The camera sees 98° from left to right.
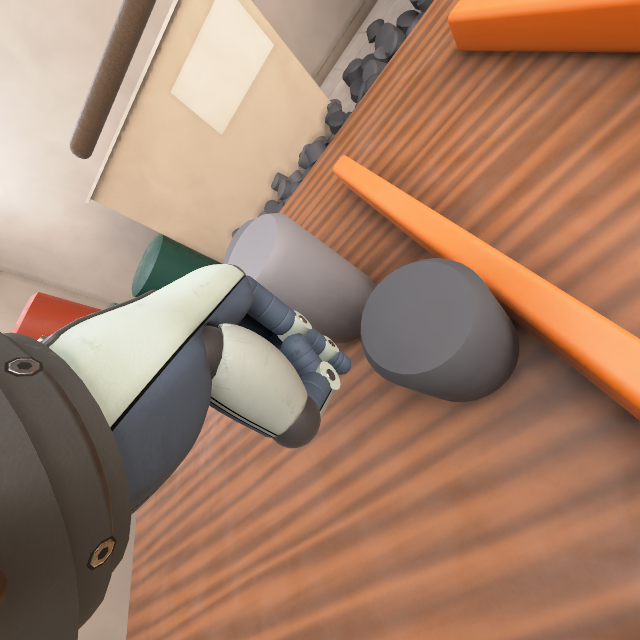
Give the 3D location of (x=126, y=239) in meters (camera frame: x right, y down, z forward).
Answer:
(-1.921, -0.799, 2.758)

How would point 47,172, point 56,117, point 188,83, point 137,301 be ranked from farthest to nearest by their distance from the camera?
point 47,172
point 56,117
point 188,83
point 137,301

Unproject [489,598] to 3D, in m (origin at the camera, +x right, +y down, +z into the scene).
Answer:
(0.096, 0.158, 0.158)

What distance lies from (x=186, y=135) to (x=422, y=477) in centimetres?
218.3

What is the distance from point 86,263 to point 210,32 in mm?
2380

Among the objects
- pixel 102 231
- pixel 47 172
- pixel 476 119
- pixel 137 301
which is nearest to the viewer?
pixel 137 301

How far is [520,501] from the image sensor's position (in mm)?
162

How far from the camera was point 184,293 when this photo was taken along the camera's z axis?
8.3cm

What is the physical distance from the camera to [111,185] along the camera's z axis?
1.764 metres

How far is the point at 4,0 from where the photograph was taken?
1.673 m

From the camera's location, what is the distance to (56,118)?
206.2 cm

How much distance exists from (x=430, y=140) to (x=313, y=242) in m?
0.202

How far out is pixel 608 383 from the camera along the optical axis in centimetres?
12.7

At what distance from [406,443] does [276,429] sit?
165mm

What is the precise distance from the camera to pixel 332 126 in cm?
181.0

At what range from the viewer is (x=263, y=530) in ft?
0.944

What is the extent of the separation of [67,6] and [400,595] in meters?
3.157

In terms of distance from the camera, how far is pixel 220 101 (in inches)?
66.10

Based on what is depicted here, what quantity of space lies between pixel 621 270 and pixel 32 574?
0.837ft

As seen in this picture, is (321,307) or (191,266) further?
(191,266)

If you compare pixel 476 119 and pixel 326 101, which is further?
pixel 326 101

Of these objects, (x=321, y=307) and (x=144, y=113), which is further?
(x=144, y=113)

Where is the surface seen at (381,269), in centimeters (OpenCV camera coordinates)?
(6.4, -5.3, 29.1)
